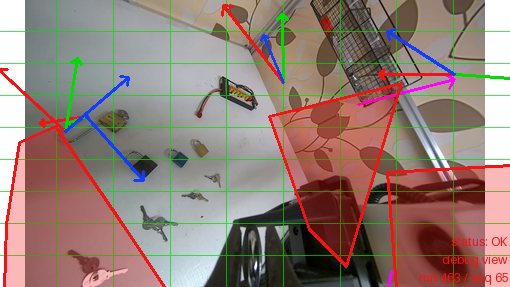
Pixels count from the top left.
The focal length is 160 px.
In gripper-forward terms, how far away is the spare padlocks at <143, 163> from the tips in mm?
The spare padlocks at <143, 163> is 187 mm ahead.
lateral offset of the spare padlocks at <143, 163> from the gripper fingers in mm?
201 mm to the left, more or less.
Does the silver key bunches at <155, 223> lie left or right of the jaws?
Easy: left.
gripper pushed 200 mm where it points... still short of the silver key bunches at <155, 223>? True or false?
False
